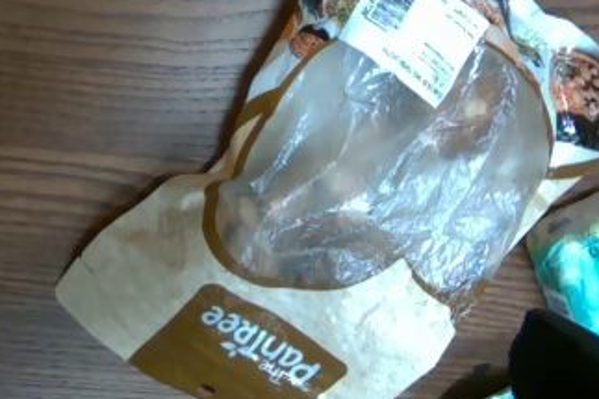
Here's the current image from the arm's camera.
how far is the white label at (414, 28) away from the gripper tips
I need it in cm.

The white label at (414, 28) sits 15.5 cm from the gripper's fingertips.

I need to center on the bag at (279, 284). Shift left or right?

The lateral correction needed for the bag at (279, 284) is to the right.

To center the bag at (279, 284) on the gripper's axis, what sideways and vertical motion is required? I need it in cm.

In the gripper frame, pointing the fingers straight at the bag at (279, 284) calls for a shift of 2.2 cm to the right and 7.9 cm down.

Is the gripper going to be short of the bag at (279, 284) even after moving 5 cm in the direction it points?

Yes.

